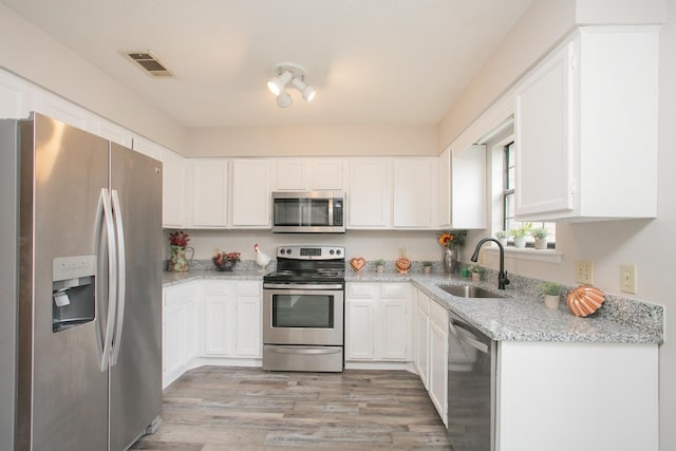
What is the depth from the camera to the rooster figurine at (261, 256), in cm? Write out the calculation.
Edge pixels: (254, 246), (269, 263)
Real size across the line of sight ≈ 25.6 cm
Size in the image = √((269 − 254)² + (263 − 246)²) = 23 px
Focal length ≈ 310 px
Distance = focal length × real size / size in the image = 310 × 25.6 / 23 = 345.0 cm
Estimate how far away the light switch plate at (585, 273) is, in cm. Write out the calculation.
Edge pixels: (584, 260), (584, 284)
Real size across the line of sight ≈ 12.0 cm
Size in the image = 284 − 260 = 24 px
Distance = focal length × real size / size in the image = 310 × 12.0 / 24 = 155.0 cm
